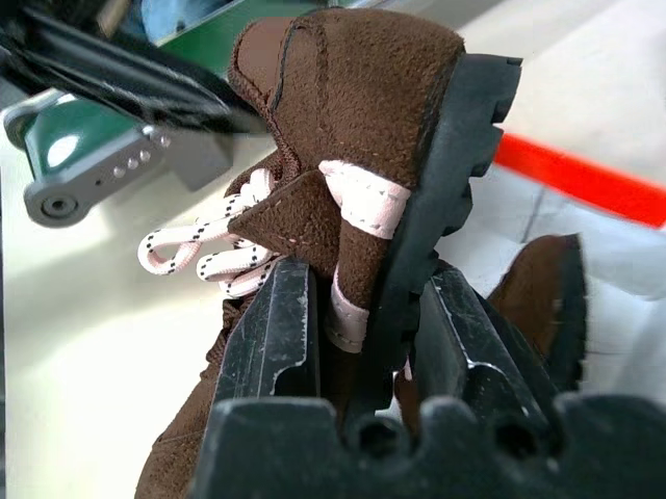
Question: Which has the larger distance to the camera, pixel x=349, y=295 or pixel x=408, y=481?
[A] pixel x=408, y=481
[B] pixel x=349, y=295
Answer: [B] pixel x=349, y=295

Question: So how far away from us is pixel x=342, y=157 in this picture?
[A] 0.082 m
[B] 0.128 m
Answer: [A] 0.082 m

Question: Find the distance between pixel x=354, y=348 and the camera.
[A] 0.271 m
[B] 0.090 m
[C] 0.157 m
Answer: [B] 0.090 m

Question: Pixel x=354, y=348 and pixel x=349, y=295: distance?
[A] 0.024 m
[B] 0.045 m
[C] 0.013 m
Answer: [C] 0.013 m

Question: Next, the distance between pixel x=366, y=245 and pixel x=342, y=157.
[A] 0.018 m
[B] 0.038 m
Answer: [A] 0.018 m

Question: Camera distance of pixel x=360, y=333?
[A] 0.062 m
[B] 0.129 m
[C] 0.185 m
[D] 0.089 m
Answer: [D] 0.089 m

